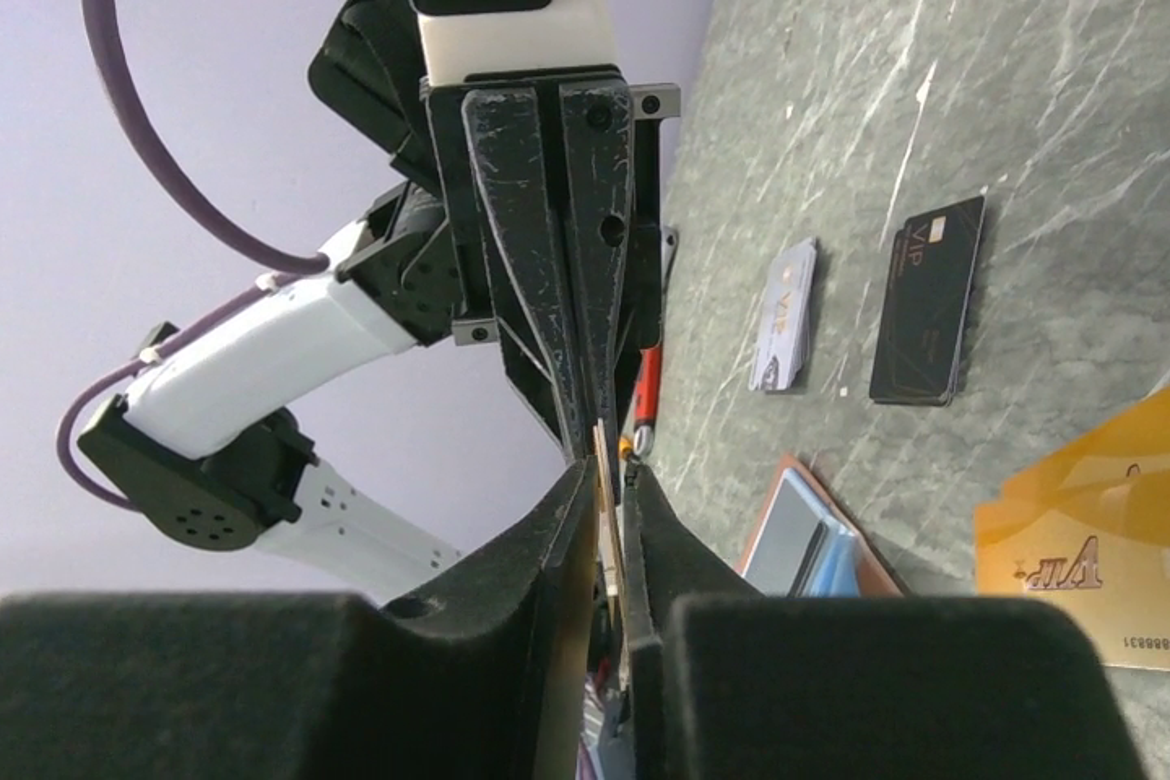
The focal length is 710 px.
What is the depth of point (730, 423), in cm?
51.8
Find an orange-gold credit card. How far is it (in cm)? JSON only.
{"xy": [1104, 551], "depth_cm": 21.2}
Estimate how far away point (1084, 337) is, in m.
0.240
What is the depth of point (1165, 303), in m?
0.215
